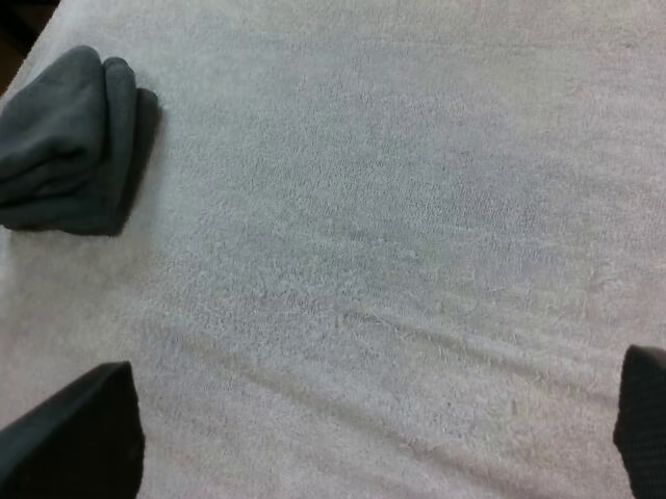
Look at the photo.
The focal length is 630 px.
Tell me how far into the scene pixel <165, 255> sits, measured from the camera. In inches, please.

21.2 inches from the camera.

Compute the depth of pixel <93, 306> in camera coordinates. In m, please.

About 0.546 meters from the camera.

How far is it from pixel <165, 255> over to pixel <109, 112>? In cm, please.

That's roughly 12.8 centimeters.

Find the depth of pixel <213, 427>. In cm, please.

I'd estimate 46.3 centimeters.

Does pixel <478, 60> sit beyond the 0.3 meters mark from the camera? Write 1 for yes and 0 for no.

1

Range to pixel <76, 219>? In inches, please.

Estimated at 21.2 inches.

